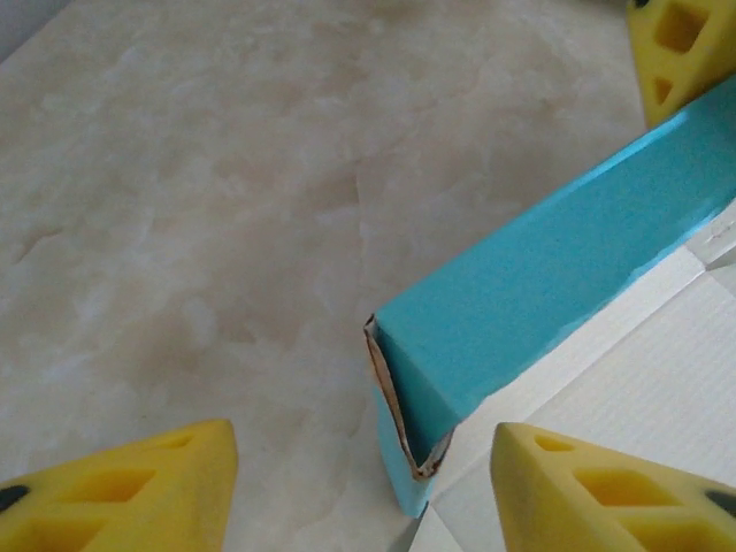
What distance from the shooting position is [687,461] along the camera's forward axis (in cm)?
19.7

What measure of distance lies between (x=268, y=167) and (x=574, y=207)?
0.203 meters

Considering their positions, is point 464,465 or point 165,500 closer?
point 165,500

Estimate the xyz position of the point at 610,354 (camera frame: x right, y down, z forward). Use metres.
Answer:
(0.121, 0.036, 0.218)

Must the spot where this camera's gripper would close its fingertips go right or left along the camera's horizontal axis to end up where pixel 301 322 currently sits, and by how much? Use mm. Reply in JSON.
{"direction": "left", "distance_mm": 30}

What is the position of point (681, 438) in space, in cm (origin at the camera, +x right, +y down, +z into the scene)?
(14.5, 7.2, 20.2)

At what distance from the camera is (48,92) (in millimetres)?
288

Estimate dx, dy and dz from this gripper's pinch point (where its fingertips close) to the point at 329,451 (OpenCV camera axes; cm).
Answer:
(-1.4, 4.1, 10.5)

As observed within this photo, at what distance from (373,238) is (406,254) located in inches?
0.79

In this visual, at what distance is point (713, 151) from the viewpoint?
103mm

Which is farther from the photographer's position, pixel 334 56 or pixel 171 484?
pixel 334 56

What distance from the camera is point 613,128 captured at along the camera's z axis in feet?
0.918

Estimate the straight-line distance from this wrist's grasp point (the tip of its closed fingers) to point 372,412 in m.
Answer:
0.115

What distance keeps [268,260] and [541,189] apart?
159mm

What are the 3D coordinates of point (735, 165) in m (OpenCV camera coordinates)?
(0.085, -0.026, 0.102)

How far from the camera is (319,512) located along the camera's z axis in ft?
0.617

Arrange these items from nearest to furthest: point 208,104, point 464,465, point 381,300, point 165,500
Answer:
point 165,500
point 464,465
point 381,300
point 208,104

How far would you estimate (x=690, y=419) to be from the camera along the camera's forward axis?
20.5 cm

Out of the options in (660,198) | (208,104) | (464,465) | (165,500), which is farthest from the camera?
(208,104)

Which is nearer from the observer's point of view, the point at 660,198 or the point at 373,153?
the point at 660,198

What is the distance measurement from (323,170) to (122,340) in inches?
5.51

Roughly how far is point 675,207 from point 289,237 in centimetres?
18.2

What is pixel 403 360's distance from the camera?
0.078 meters

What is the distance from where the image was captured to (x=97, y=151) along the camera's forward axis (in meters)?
0.268

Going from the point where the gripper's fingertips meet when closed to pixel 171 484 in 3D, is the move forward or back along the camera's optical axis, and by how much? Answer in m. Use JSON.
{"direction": "back", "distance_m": 0.028}

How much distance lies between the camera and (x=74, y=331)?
0.722ft

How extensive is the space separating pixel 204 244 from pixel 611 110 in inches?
10.36
